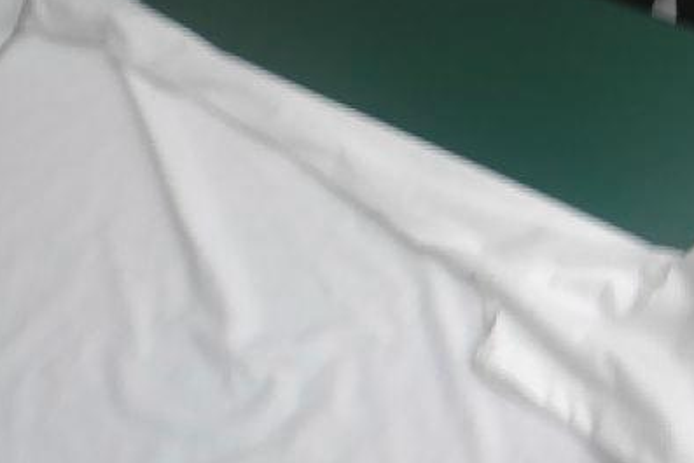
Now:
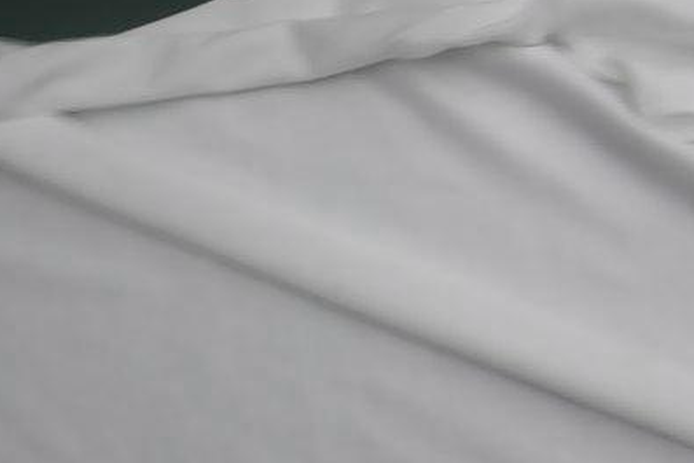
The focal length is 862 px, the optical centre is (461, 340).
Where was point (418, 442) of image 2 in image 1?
out of view
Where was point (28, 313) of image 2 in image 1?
out of view
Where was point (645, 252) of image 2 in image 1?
out of view
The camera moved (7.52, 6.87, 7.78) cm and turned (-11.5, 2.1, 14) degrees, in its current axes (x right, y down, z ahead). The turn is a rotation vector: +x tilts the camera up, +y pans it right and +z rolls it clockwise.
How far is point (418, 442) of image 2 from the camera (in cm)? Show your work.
In image 1: out of view, so can't triangulate
Estimated depth: about 31.5 cm
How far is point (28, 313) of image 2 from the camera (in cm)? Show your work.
In image 1: out of view, so can't triangulate
Estimated depth: about 33.8 cm
